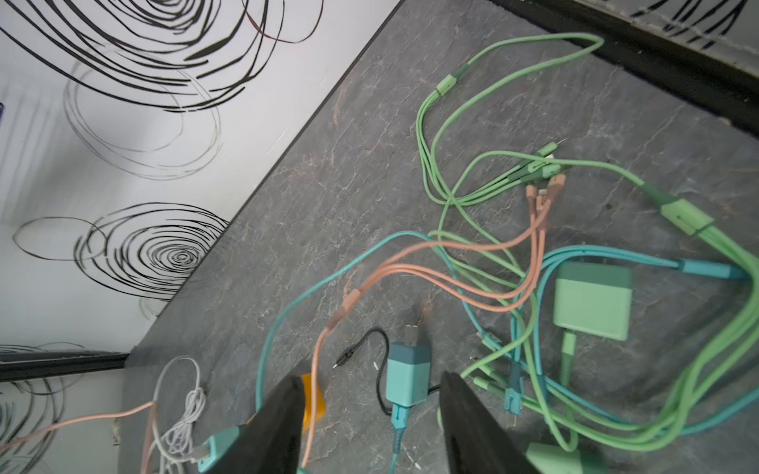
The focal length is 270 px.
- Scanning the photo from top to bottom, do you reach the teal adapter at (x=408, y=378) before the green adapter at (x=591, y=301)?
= no
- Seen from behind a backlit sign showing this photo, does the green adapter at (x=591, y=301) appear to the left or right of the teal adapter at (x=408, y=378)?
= left
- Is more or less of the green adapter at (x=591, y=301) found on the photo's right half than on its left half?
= more
